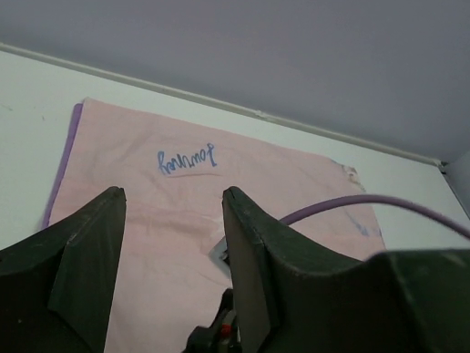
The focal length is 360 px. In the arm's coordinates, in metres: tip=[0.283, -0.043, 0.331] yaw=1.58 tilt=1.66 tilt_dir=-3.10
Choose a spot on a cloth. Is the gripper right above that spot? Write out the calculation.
Cloth: at (174, 166)
Spot straight below the gripper: below the picture
Gap right in the picture ≈ 0.088 m
Gap up in the picture ≈ 0.300 m
Picture right, in the arm's axes = (cos(yaw), sin(yaw)) = (cos(1.58), sin(1.58)) = (-0.009, 1.000)
Picture up, in the arm's axes = (-sin(yaw), cos(yaw)) = (-1.000, -0.009)
Move = gap right * picture right + gap up * picture up = 0.088 * (-0.009, 1.000) + 0.300 * (-1.000, -0.009) = (-0.301, 0.085) m
Goal = tip + move = (0.283, -0.043) + (-0.301, 0.085) = (-0.018, 0.042) m
Length of the move = sqrt((-0.301)^2 + 0.085^2) = 0.313 m
Lined up (within 0.02 m)? 0.313 >= 0.02, so no
